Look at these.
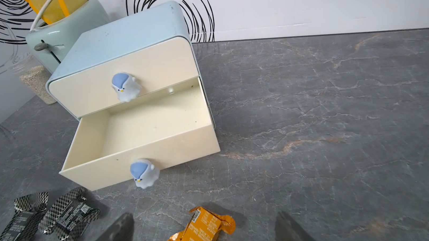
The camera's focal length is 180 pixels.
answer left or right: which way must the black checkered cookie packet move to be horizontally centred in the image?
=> Right.
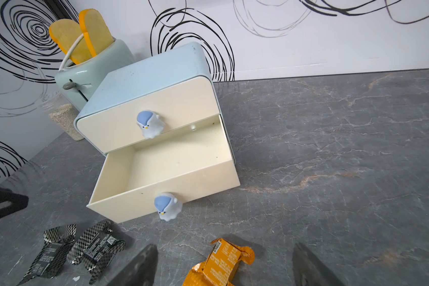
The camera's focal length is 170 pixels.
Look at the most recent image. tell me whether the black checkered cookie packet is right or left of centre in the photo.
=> Left.
